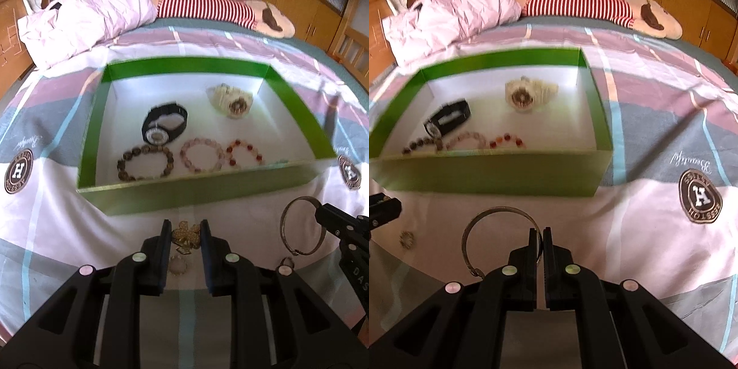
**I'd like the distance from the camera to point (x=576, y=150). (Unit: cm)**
roughly 12.6 cm

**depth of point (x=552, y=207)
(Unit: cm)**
roughly 18.3 cm

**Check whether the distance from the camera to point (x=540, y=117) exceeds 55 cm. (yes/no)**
no

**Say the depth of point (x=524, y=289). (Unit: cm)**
roughly 6.7 cm

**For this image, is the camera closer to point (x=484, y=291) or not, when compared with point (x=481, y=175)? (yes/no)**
yes

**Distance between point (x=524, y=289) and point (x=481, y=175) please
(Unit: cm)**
roughly 11.1 cm

